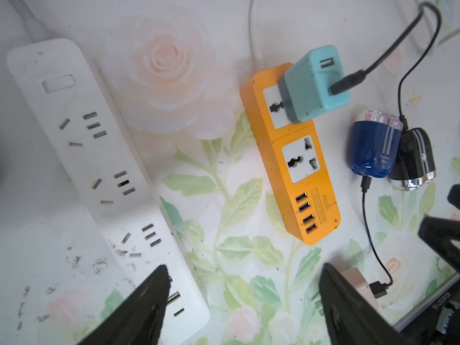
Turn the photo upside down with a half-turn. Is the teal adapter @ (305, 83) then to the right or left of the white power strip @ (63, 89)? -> Left.
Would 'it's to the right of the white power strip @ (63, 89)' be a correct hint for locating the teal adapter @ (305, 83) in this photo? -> Yes.
